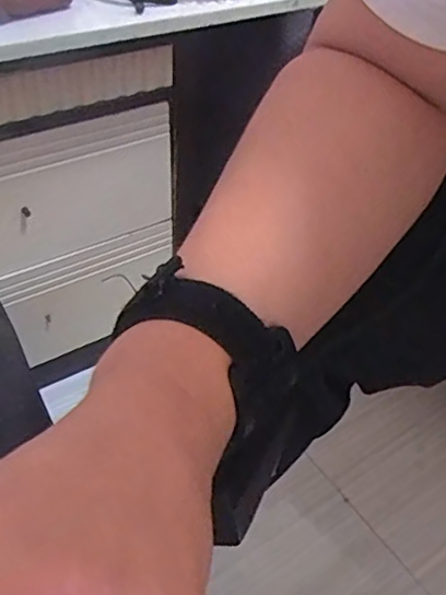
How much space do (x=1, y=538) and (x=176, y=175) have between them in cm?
65.6

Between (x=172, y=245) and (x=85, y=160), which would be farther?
(x=172, y=245)

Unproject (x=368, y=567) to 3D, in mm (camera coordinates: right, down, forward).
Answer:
(164, 301, 714)

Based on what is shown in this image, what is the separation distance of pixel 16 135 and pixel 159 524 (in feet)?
1.72

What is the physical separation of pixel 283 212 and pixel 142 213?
53.6 cm

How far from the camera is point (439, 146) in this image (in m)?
0.31

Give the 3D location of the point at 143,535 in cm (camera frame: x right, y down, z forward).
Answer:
(-2.0, 6.1, 16.4)

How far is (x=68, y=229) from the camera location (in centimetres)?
71.7

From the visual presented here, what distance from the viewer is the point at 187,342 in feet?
0.71

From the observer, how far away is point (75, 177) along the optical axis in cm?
67.8

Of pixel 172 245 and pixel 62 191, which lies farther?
pixel 172 245

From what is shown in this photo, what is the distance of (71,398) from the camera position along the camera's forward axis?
0.88m

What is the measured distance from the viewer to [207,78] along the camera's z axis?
27.59 inches

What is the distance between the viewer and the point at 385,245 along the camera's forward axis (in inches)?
11.71

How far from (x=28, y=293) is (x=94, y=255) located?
0.09 meters

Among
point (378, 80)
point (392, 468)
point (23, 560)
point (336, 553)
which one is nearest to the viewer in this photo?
point (23, 560)

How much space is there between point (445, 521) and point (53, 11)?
71.1 cm

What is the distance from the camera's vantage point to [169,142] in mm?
728

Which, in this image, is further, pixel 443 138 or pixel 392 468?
pixel 392 468

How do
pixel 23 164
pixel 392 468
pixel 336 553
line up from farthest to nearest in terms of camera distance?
1. pixel 392 468
2. pixel 336 553
3. pixel 23 164

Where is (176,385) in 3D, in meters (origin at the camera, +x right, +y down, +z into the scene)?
(-0.015, 0.028, 0.202)

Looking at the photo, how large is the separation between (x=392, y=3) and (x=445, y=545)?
66.1 cm

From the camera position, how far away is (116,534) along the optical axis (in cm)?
16.0
